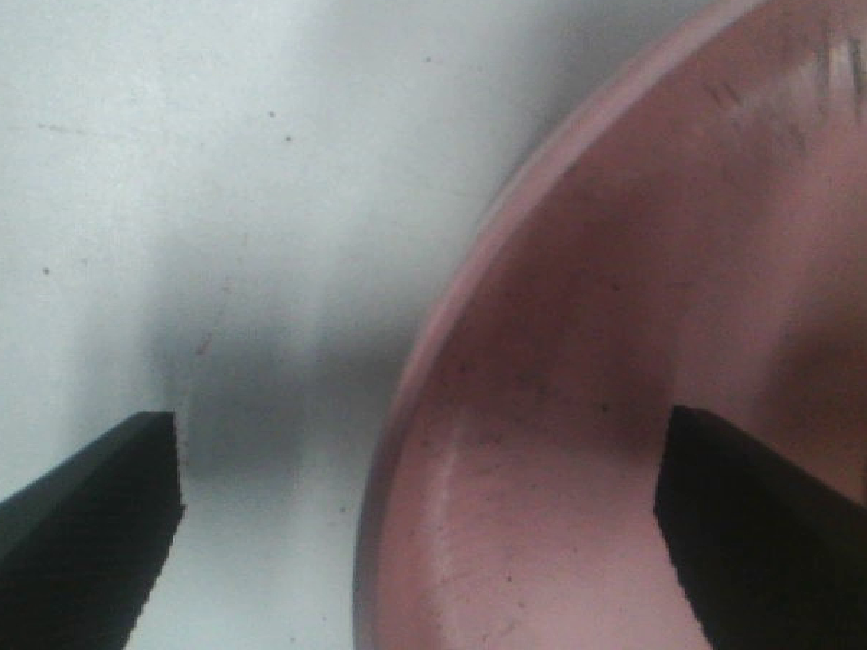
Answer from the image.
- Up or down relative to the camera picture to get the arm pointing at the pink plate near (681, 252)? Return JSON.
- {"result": "up"}
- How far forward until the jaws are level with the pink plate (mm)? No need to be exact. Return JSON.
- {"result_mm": 16}
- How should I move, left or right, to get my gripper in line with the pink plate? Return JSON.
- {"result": "right"}
